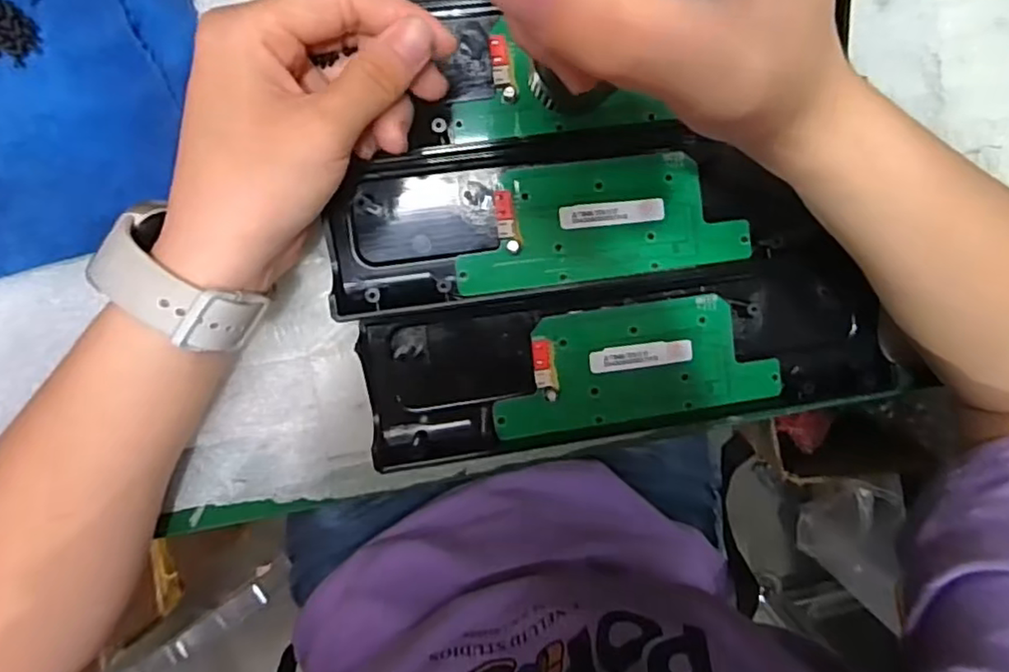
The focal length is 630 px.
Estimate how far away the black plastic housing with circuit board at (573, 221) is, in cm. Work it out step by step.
Edge pixels: (332, 261), (795, 194)
True size ≈ 21.8 cm
Size in pixels = √((795 - 332)² + (261 - 194)²) = 468 px
Distance from the camera = focal length × true size / size in pixels = 630 × 21.8 / 468 = 29.3 cm
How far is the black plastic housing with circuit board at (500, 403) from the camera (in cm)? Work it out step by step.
Edge pixels: (367, 394), (877, 313)
True size ≈ 24.6 cm
Size in pixels = √((877 - 367)² + (394 - 313)²) = 516 px
Distance from the camera = focal length × true size / size in pixels = 630 × 24.6 / 516 = 30.0 cm
